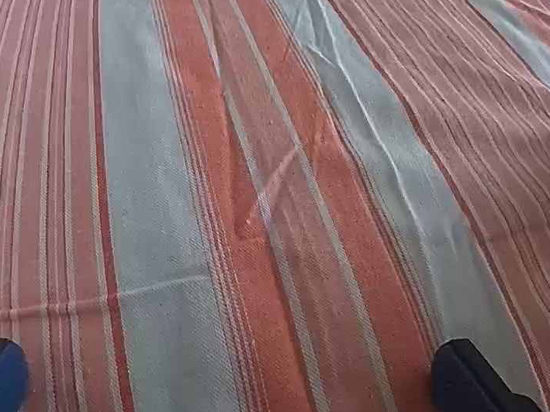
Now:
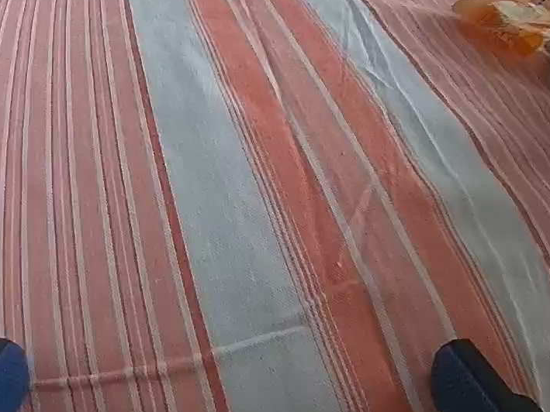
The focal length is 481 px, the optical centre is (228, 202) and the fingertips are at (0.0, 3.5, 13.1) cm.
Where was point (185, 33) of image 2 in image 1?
[143, 15]
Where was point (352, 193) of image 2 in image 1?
[272, 158]
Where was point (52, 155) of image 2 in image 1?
[8, 121]
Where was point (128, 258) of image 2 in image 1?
[57, 211]
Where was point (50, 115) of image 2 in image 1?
[12, 87]
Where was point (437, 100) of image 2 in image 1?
[379, 77]
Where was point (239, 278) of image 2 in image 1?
[151, 230]
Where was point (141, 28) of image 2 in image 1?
[104, 10]
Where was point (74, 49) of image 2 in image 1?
[42, 29]
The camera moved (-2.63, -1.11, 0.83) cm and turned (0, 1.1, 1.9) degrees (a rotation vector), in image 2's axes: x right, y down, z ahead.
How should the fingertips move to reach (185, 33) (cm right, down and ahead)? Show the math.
Match in image 1: (143, 15)
Lens distortion: too large to triangulate
Depth by eye ≈ 18.6 cm
Right of the camera ≈ -1.7 cm
Down from the camera ≈ -6.9 cm
Offset = (right, down, depth) − fingertips = (-1.7, -6.9, 18.6) − (0.0, 3.5, 13.1) = (-1.7, -10.4, 5.5) cm
If I closed now, would that point be between the fingertips? no
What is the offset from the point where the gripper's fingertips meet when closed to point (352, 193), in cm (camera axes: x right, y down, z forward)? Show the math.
Match in image 1: (272, 158)
Lens distortion: small
With the camera's turn undone = (272, 158) rotated by (0, -1.1, -1.9) degrees = (261, 157)
Parallax in x = 261 − 352 = -91 px
Pixels from centre = 261 − 228 = 33 px
Depth = (focal length × move right − pixels from centre × move ahead) / parallax = (481 × (-2.63) − 33 × 0.83) / (-91) = (-1265.03 − 27.39) / (-91) = -1292.42 / (-91) = 14.2 cm
Right of the camera = (x − centre x) × depth / focal length = (352 − 228) × 14.2 / 481 = 3.7 cm
Down from the camera = (y − centre y) × depth / focal length = (193 − 202) × 14.2 / 481 = -0.3 cm
Offset = (right, down, depth) − fingertips = (3.7, -0.3, 14.2) − (0.0, 3.5, 13.1) = (3.7, -3.8, 1.1) cm
If I closed now, would that point be between the fingertips? no
